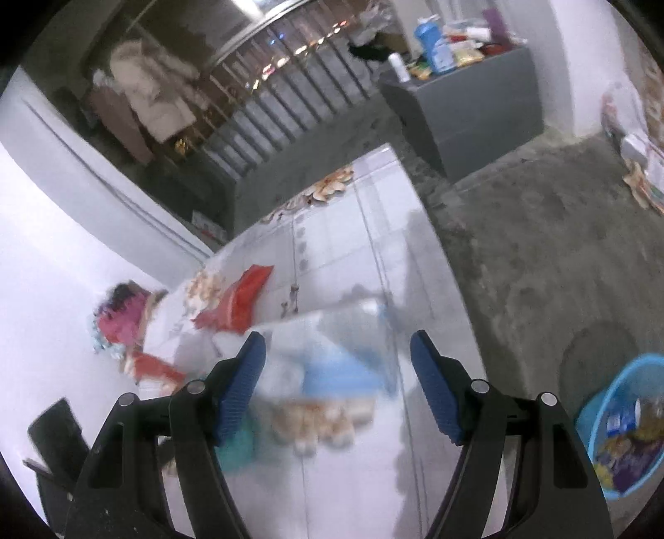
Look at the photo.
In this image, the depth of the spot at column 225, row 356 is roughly 28 centimetres.
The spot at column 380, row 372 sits 16 centimetres from the camera.
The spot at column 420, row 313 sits 19 centimetres from the camera.
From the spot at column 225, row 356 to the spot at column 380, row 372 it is 21 centimetres.
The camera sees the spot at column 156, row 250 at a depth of 115 centimetres.
